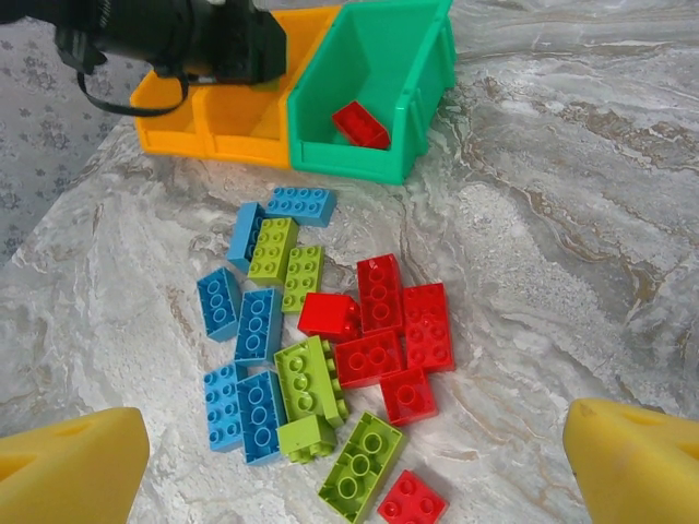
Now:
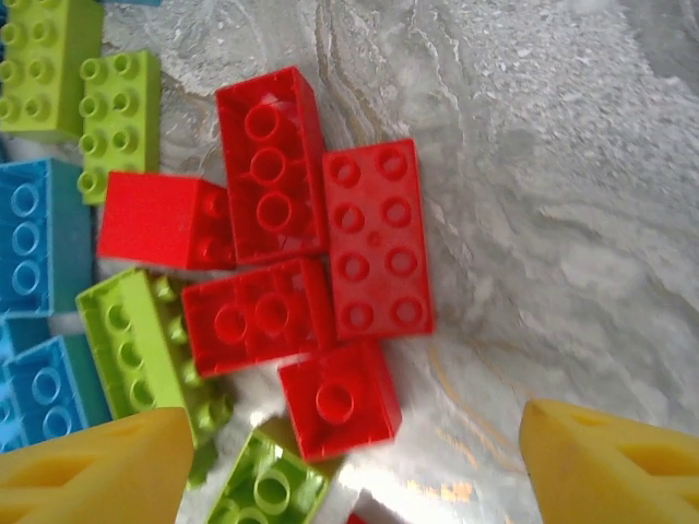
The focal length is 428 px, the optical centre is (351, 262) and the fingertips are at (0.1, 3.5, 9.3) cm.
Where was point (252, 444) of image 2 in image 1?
[363, 419]
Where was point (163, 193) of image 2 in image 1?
[332, 301]
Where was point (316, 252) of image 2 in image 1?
[399, 330]
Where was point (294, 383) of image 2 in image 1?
[386, 386]
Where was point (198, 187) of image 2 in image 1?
[348, 299]
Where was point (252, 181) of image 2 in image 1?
[371, 299]
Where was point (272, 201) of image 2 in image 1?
[380, 307]
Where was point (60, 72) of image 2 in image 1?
[281, 253]
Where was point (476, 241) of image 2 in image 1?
[474, 330]
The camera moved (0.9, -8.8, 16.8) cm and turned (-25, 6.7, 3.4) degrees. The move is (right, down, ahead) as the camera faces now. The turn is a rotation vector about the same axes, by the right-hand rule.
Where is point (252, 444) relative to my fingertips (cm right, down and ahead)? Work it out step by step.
Match in image 1: (363, 419)
Lens distortion: small
Without the rotation = (363, 419) rotated by (25, -6.7, -3.4) degrees = (316, 226)
Shift in y = 226 - 444 = -218 px
Pixels from centre = 226 - 262 = -36 px
Depth = (focal length * move down - pixels from centre * move ahead) / shift = (428 * (-8.8) - (-36) * 16.8) / (-218) = (-3766.4 - (-604.8)) / (-218) = -3161.6 / (-218) = 14.5 cm
Right of the camera = (x - centre x) * depth / focal length = (252 - 351) * 14.5 / 428 = -3.4 cm
Down from the camera = (y - centre y) * depth / focal length = (444 - 262) * 14.5 / 428 = 6.2 cm
From the fingertips = (right, down, depth) - fingertips = (-3.4, 6.2, 14.5) - (0.1, 3.5, 9.3) = (-3.5, 2.7, 5.2) cm
Between the fingers? no
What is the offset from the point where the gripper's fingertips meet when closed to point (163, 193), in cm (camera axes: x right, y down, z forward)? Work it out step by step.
Match in image 1: (332, 301)
Lens distortion: small
Without the rotation = (332, 301) rotated by (25, -6.7, -3.4) degrees = (275, 110)
Shift in x = 275 - 163 = 112 px
Pixels from centre = 275 - 351 = -76 px
Depth = (focal length * move right - pixels from centre * move ahead) / shift = (428 * 0.9 - (-76) * 16.8) / 112 = (385.2 - (-1276.8)) / 112 = 1662 / 112 = 14.8 cm
Right of the camera = (x - centre x) * depth / focal length = (163 - 351) * 14.8 / 428 = -6.5 cm
Down from the camera = (y - centre y) * depth / focal length = (193 - 262) * 14.8 / 428 = -2.4 cm
From the fingertips = (right, down, depth) - fingertips = (-6.5, -2.4, 14.8) - (0.1, 3.5, 9.3) = (-6.6, -5.9, 5.5) cm
Between the fingers? no
